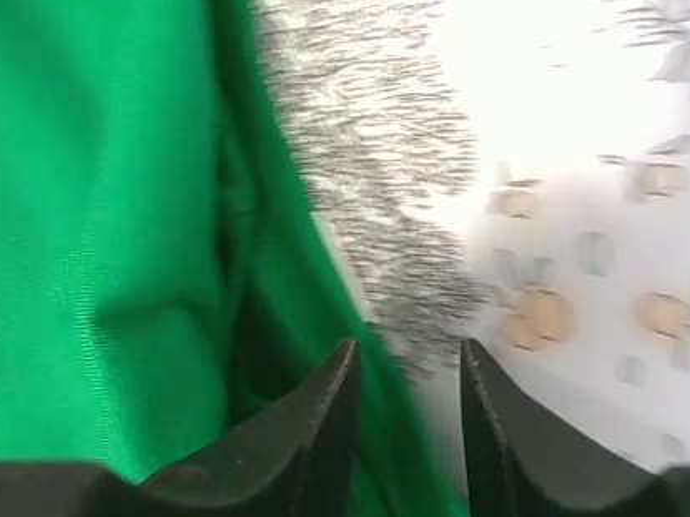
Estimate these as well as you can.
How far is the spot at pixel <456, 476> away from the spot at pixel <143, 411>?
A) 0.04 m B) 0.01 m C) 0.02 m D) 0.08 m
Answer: D
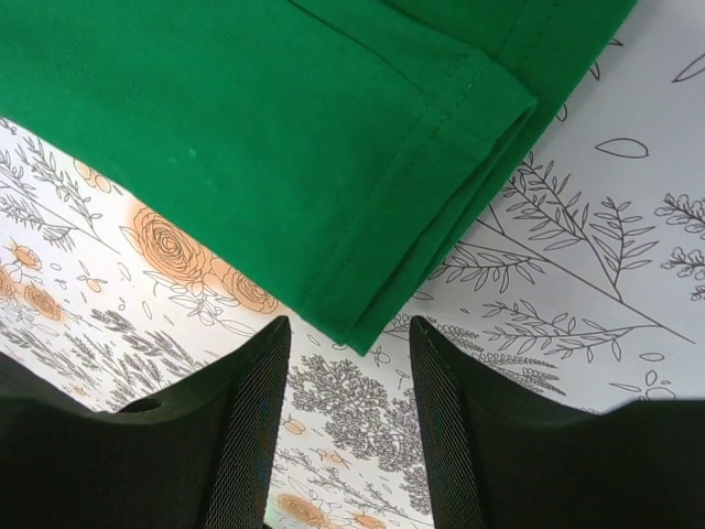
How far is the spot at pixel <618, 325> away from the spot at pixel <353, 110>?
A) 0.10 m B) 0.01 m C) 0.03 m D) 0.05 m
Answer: A
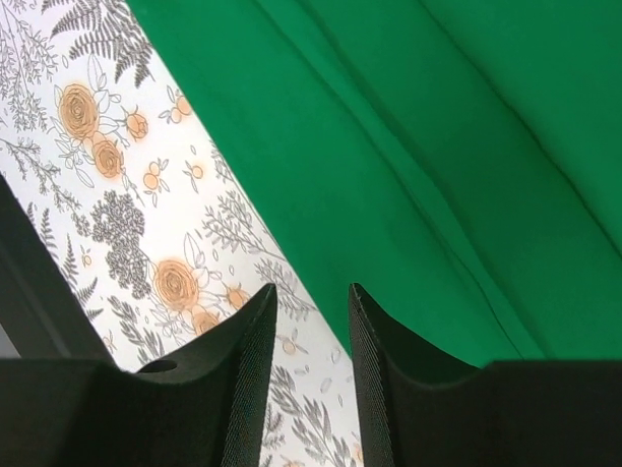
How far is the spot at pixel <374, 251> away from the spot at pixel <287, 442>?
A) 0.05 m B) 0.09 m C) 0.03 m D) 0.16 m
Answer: D
